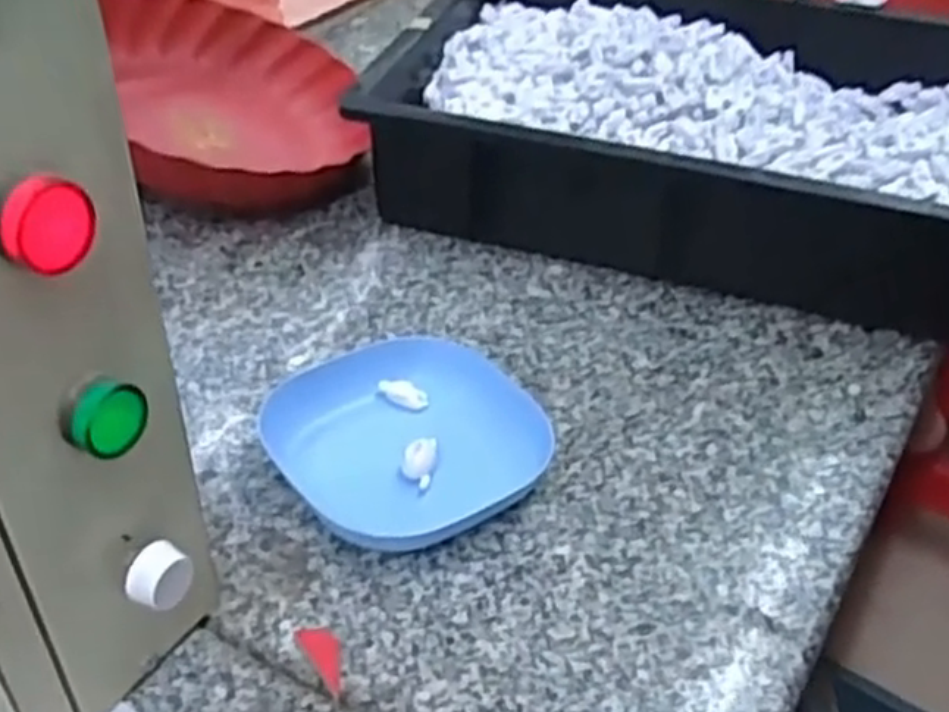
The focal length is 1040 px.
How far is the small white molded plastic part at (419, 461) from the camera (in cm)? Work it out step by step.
Edges: (432, 437), (419, 491)
Real size: about 2.9 cm
Size in the image = sqrt((432 - 419)^2 + (491 - 437)^2) = 56 px
Depth = focal length * real size / size in the image = 1040 * 2.9 / 56 = 53.9 cm
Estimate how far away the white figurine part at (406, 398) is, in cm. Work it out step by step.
Edges: (379, 382), (427, 406)
Real size: about 3.0 cm
Size in the image = sqrt((427 - 379)^2 + (406 - 382)^2) = 54 px
Depth = focal length * real size / size in the image = 1040 * 3.0 / 54 = 57.8 cm
